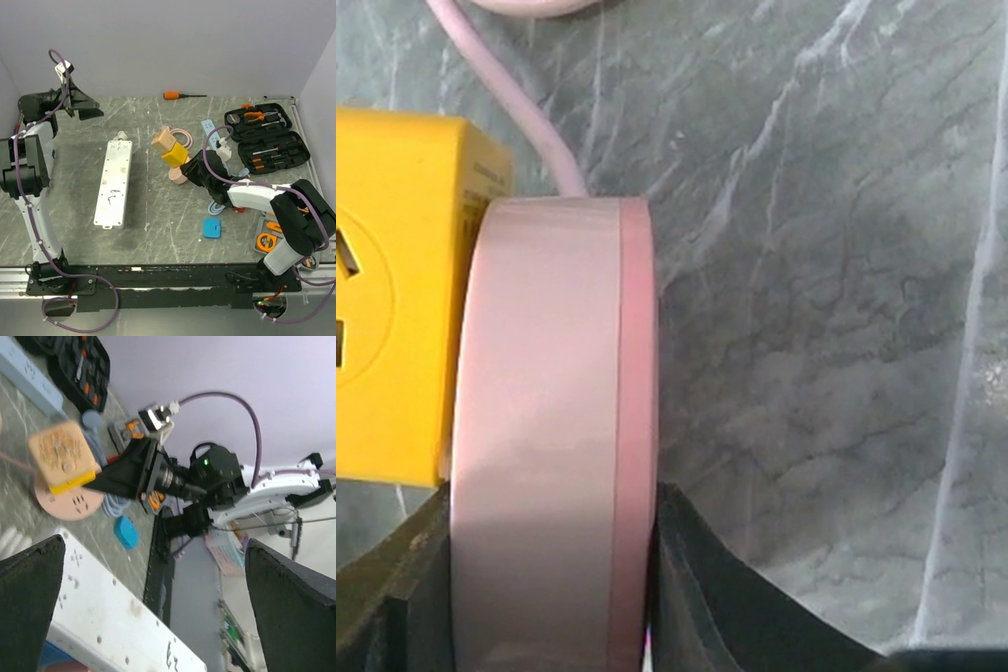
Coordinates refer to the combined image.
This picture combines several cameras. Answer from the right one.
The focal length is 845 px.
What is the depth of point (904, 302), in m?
0.17
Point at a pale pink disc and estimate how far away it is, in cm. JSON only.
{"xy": [552, 360], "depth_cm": 12.0}
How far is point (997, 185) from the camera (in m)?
0.16
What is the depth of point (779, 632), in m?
0.08
